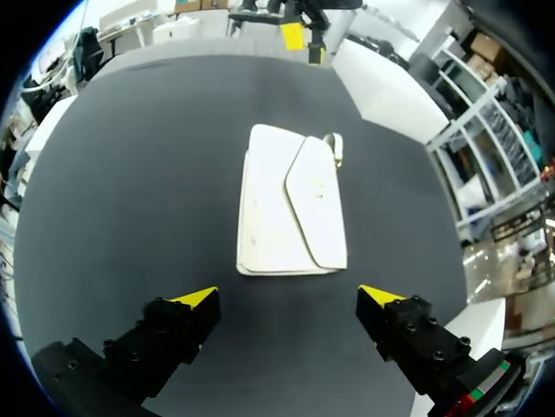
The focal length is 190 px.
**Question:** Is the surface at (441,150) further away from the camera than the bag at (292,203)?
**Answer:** Yes.

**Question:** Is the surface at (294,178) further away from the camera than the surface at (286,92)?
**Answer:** No.

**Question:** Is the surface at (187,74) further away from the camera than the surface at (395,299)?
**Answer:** Yes.

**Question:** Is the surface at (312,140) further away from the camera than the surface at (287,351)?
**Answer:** Yes.

